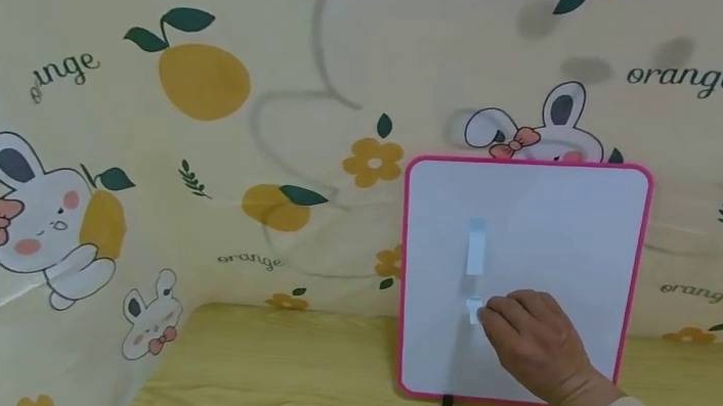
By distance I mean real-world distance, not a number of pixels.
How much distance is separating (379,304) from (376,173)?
281 mm

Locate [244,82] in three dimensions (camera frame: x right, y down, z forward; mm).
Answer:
(-110, -125, 503)

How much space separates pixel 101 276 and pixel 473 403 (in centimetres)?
49.1

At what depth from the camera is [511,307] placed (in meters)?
0.467

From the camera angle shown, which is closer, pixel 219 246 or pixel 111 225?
pixel 111 225

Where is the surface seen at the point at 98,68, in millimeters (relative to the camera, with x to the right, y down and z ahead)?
(-254, -143, 534)

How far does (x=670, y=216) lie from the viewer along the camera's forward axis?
1.775 feet

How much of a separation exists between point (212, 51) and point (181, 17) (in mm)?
37

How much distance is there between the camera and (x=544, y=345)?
0.442 meters

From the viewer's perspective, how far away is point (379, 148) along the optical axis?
56.1 cm

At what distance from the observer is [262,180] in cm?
60.3

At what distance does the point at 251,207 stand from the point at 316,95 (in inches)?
7.84

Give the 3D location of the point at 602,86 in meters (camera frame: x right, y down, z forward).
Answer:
(0.233, -0.125, 0.468)

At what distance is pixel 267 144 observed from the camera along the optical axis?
1.861ft

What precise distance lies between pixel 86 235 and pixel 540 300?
0.494 m

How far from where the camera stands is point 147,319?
72.1 centimetres

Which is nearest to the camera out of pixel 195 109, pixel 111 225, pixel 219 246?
pixel 195 109

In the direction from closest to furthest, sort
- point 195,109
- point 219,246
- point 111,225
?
point 195,109 < point 111,225 < point 219,246

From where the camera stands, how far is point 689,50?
0.424m

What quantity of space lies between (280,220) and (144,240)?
0.598 ft

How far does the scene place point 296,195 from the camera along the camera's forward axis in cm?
61.8
